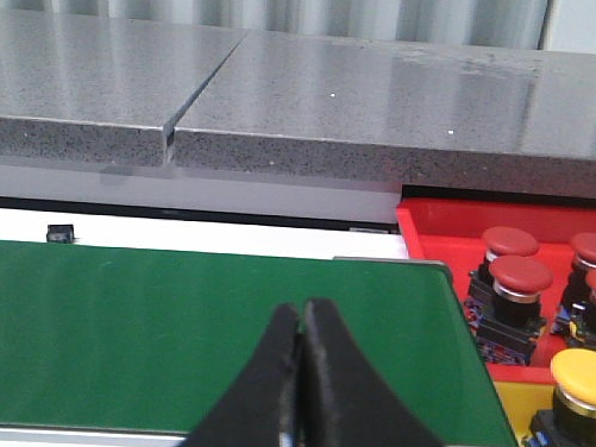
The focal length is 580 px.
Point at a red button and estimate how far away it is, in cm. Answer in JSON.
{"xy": [524, 275], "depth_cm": 36.5}
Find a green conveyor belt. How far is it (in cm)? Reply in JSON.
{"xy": [48, 334], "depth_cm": 29.9}
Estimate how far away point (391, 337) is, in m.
0.31
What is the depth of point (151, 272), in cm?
35.7
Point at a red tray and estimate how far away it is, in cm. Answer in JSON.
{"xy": [441, 230], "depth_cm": 57.0}
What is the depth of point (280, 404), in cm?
7.7
